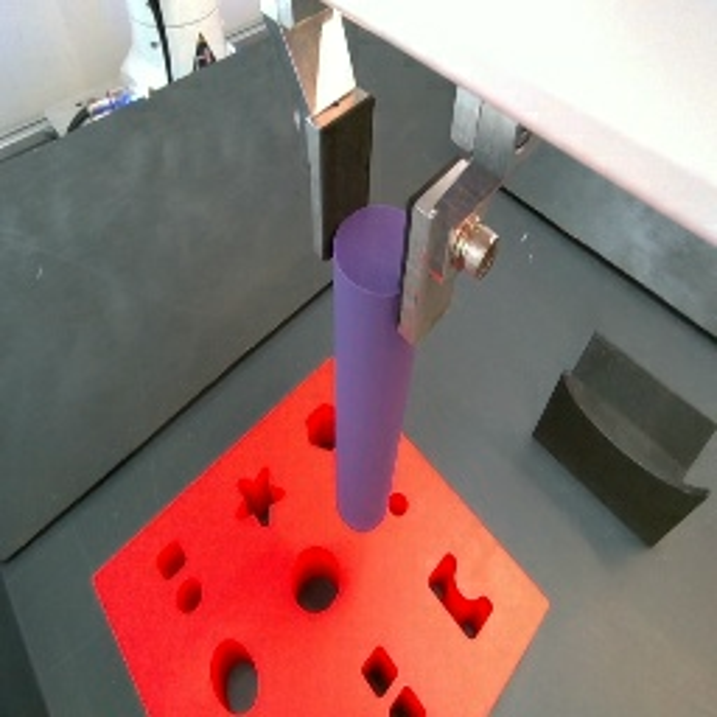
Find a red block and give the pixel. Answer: (x=211, y=575)
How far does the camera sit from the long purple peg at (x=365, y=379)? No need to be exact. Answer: Approximately 0.17 m.
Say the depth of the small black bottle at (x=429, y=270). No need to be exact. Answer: Not in frame.
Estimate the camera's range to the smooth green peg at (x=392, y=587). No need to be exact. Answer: Not visible.
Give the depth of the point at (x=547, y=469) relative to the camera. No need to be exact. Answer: Approximately 0.41 m.
